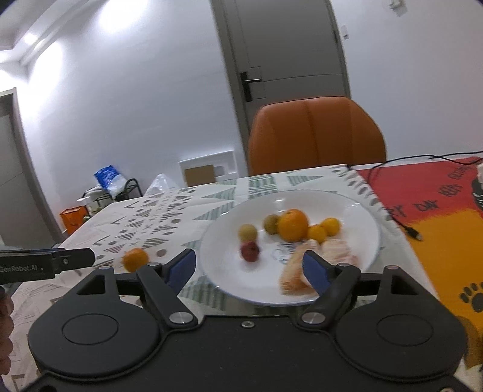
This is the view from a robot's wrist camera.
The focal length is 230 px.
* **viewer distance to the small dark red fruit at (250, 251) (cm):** 25
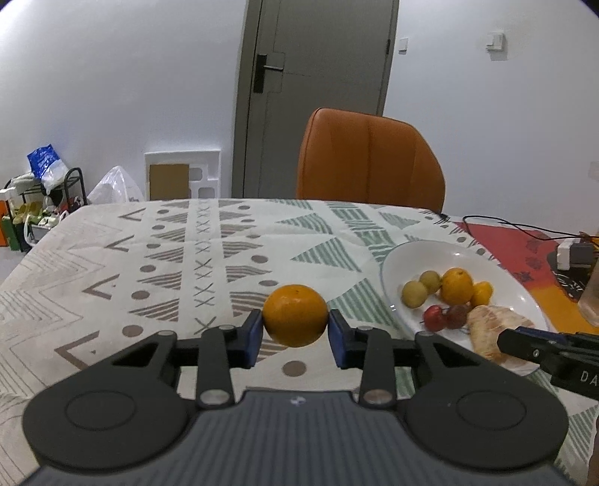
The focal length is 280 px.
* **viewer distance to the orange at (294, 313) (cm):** 13
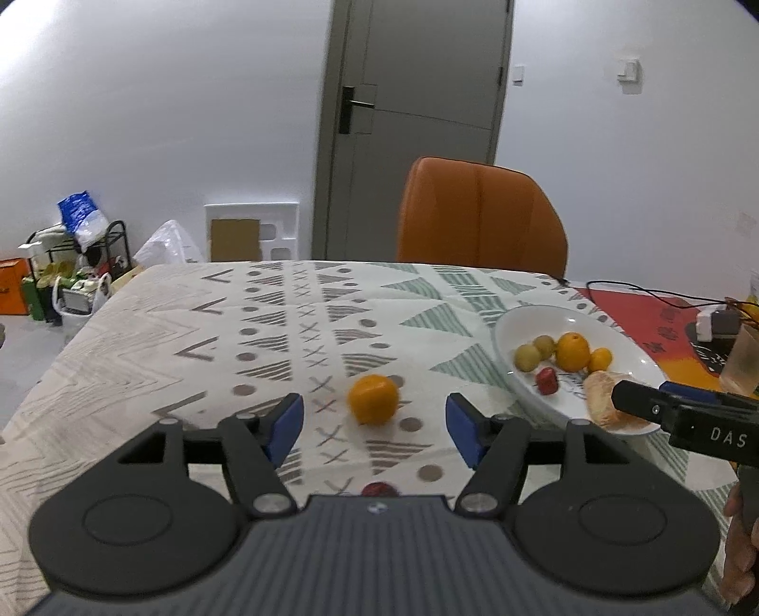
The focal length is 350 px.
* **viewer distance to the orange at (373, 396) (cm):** 25
